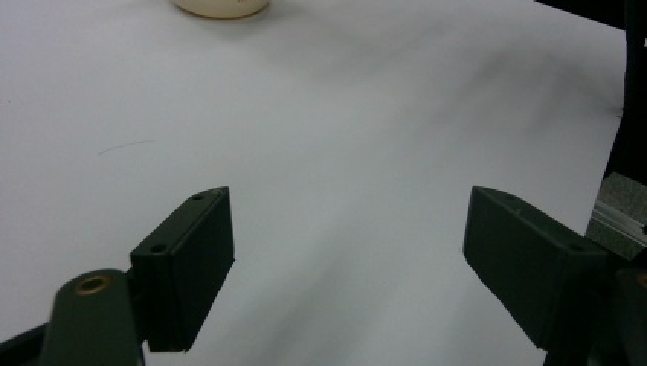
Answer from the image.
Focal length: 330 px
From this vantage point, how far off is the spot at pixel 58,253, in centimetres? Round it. 15 centimetres
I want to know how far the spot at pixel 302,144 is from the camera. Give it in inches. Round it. 9 inches
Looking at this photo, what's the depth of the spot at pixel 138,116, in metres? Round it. 0.21 metres
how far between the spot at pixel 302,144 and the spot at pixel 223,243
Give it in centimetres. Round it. 14 centimetres
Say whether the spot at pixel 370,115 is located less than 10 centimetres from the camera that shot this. No
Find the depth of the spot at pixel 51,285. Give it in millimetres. 142 millimetres
